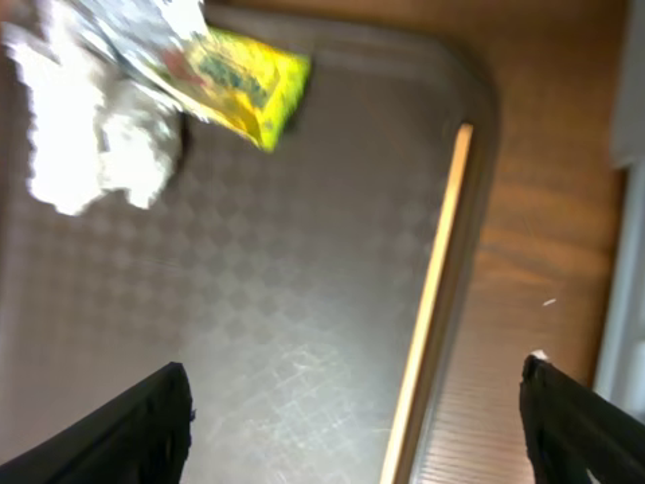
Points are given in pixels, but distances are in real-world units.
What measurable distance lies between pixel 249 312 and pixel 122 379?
0.321ft

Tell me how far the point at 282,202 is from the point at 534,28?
16.5 centimetres

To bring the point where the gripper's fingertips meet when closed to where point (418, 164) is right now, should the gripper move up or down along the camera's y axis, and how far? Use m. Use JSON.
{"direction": "up", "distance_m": 0.077}

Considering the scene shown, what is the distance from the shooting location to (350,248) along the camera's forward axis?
250 millimetres

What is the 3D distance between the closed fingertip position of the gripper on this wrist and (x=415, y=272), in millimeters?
157

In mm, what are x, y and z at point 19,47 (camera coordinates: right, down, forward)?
(-152, -98, 225)

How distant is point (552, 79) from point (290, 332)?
0.662ft

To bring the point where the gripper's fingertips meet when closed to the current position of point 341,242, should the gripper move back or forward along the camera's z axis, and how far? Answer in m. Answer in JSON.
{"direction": "forward", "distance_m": 0.156}

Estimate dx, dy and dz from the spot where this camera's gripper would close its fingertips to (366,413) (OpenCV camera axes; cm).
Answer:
(2.1, 6.7, 16.2)

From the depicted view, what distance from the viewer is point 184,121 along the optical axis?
26.3 cm

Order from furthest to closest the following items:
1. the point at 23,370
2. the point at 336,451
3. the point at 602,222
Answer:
the point at 23,370, the point at 336,451, the point at 602,222

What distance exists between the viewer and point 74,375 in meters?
0.292

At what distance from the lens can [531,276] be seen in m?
0.233

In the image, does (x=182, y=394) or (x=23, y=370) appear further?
(x=23, y=370)

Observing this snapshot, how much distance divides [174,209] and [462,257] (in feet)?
0.567

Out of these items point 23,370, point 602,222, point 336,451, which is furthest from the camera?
point 23,370

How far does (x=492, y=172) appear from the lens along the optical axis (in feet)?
0.763

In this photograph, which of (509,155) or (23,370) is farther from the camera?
(23,370)

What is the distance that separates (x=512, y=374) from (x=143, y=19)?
277 millimetres

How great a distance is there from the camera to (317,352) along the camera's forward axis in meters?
0.259

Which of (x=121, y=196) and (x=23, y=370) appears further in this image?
(x=23, y=370)

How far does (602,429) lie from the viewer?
63 millimetres

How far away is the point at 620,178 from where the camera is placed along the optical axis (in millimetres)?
220

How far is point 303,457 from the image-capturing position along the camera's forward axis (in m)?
0.267

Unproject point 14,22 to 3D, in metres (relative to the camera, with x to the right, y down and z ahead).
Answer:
(-0.192, -0.137, 0.281)

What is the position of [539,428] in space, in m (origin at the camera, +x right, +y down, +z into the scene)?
(0.040, 0.035, 0.078)

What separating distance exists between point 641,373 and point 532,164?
4.43 inches
